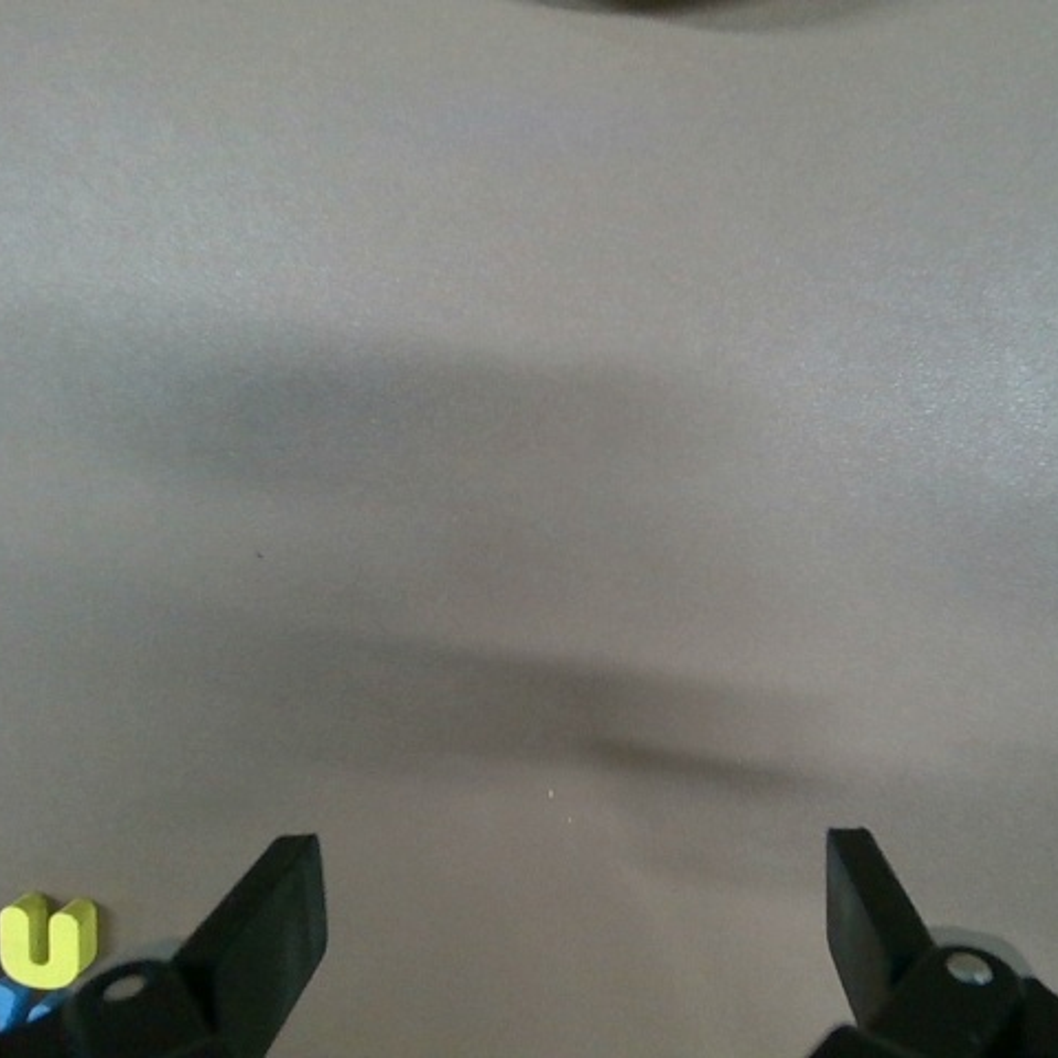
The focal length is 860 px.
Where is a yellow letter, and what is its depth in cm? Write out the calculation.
Pixel: (47, 948)
Endpoints: (47, 902), (47, 988)
Size in the image = 988 - 902 = 86 px
True size: about 2.3 cm
Depth = focal length * true size / size in the image = 860 * 2.3 / 86 = 23.0 cm
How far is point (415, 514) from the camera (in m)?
0.219
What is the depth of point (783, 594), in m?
0.215
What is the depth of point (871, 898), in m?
0.123
